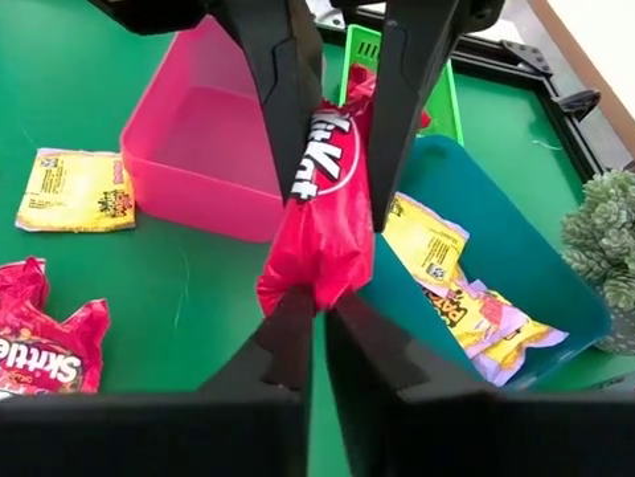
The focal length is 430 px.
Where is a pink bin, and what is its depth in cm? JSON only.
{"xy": [196, 150], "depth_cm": 37.1}
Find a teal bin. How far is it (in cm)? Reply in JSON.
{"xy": [509, 257], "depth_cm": 33.3}
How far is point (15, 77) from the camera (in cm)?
37.7
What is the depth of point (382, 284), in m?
0.29
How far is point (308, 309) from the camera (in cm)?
8.9
